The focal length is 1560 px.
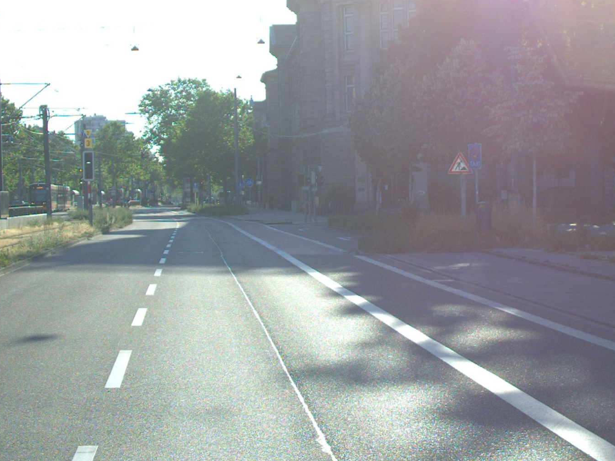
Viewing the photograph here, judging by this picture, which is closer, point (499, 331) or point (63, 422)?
point (63, 422)

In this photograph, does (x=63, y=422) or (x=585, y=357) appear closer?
(x=63, y=422)

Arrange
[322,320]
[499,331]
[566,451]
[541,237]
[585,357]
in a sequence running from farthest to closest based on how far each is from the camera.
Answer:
[541,237] → [322,320] → [499,331] → [585,357] → [566,451]

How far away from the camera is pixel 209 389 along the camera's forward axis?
12311 millimetres

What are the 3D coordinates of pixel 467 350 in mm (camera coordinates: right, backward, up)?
(1580, -15402, -1177)

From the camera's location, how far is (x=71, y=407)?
11270mm

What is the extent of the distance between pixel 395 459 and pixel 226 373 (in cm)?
440

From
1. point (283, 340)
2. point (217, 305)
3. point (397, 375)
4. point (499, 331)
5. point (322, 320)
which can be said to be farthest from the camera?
point (217, 305)

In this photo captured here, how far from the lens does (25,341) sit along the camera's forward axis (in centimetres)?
1619

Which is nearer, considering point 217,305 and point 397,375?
point 397,375

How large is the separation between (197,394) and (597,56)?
56423 mm

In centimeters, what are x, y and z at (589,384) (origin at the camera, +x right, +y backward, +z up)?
(231, -1276, -126)

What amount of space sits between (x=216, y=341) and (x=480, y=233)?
77.4 ft

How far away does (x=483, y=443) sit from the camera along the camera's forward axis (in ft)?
32.0

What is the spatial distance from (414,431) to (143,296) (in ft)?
43.6

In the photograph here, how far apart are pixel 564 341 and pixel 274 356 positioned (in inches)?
134

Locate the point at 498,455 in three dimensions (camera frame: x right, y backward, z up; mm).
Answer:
(1155, -9422, -1353)

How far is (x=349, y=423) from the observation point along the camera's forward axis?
10687 millimetres

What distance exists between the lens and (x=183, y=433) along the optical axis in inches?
399

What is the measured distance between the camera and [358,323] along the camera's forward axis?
60.9 feet

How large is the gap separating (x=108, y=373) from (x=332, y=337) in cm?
387

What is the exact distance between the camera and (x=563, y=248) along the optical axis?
116ft

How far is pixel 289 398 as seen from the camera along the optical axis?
38.7 ft
